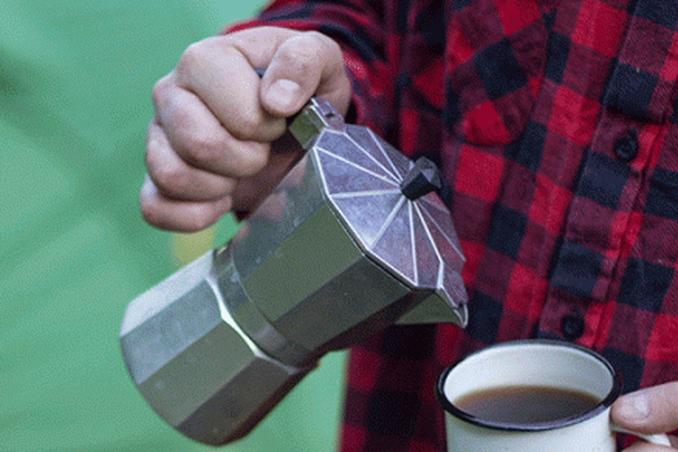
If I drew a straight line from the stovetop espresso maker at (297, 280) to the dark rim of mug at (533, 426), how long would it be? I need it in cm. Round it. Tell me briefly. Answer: They're about 12 cm apart.
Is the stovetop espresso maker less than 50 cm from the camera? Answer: Nope
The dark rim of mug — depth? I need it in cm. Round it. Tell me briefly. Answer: I'd estimate 73 cm.
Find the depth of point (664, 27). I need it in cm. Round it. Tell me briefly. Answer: Approximately 77 cm.
